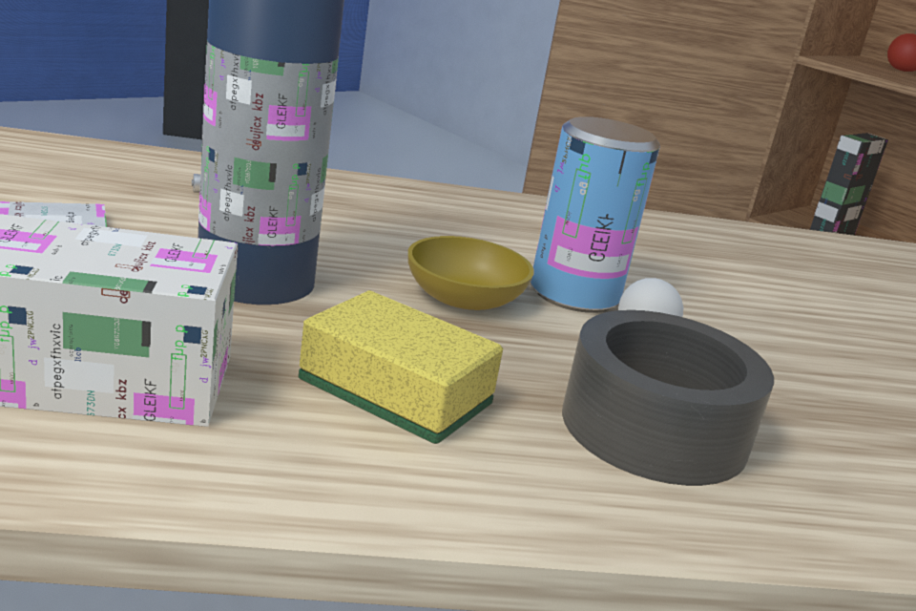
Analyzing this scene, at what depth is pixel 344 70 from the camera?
4703mm

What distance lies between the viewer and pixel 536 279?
0.668 m

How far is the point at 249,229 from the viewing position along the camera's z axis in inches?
22.42

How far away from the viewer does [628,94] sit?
64.72 inches

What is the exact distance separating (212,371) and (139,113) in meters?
3.688

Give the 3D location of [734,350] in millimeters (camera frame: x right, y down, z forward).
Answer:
(152, 25, 525)

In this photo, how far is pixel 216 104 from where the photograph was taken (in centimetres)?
54.8

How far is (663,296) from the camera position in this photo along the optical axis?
0.610m

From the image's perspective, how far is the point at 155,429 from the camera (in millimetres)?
455

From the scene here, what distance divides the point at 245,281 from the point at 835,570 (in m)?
0.363

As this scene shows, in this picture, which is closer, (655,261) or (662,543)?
(662,543)

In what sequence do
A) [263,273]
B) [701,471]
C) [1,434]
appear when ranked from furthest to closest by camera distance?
[263,273] → [701,471] → [1,434]

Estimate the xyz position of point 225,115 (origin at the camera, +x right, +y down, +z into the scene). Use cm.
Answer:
(-13.3, -10.8, 54.6)

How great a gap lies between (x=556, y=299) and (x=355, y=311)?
0.604ft

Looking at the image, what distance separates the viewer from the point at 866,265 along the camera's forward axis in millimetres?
852

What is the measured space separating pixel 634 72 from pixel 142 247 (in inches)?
51.02

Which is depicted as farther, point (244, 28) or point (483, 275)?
point (483, 275)
